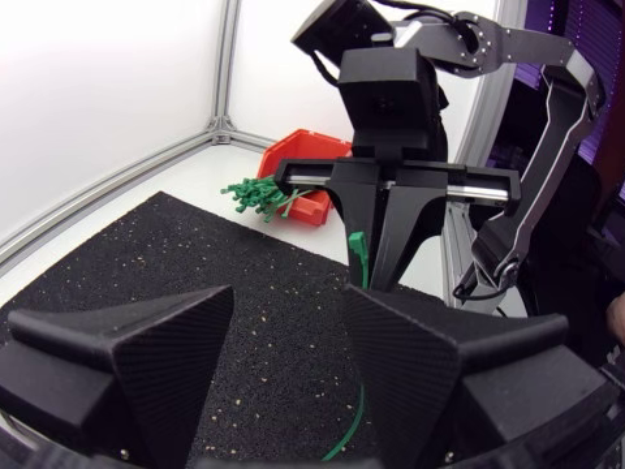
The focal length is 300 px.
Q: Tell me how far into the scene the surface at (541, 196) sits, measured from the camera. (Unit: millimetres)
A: 295 millimeters from the camera.
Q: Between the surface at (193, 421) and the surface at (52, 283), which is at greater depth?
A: the surface at (52, 283)
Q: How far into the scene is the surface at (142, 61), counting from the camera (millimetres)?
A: Around 486 millimeters.
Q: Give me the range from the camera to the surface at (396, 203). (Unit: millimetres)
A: Somewhere near 149 millimeters.
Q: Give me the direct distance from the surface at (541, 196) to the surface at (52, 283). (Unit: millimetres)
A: Around 687 millimeters.
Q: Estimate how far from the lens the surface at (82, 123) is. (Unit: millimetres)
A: Close to 411 millimeters.
